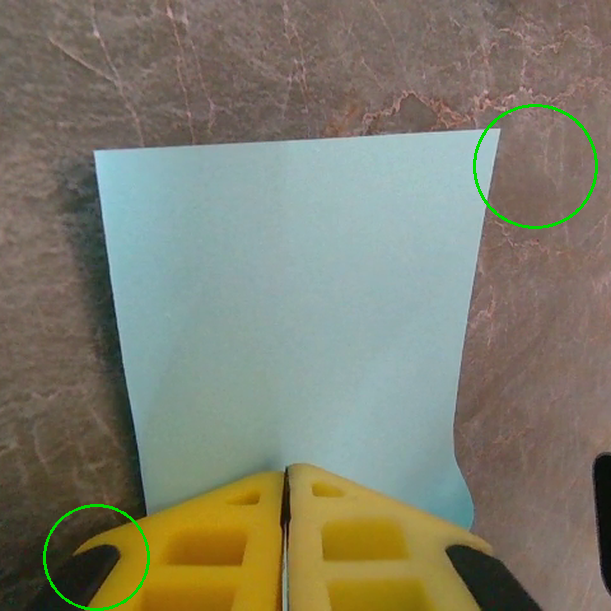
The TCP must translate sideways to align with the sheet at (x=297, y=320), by 0.1 in to the right.
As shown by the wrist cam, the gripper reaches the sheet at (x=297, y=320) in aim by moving up.
